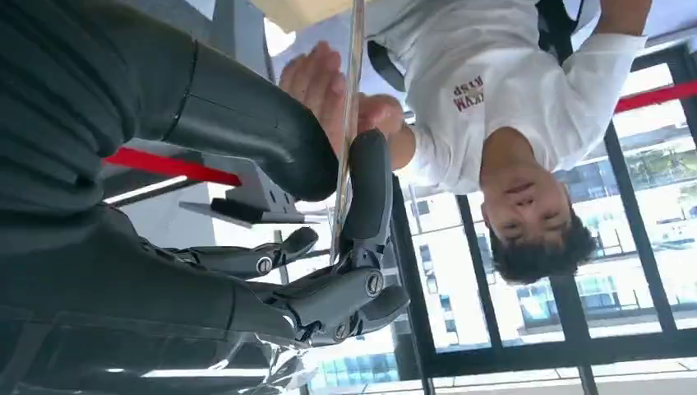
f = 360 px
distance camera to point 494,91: 28.5 inches
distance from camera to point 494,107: 28.6 inches
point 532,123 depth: 27.7 inches
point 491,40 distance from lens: 28.4 inches
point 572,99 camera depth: 27.1 inches
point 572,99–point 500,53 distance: 6.5 inches
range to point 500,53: 27.9 inches
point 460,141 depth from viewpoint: 29.7 inches
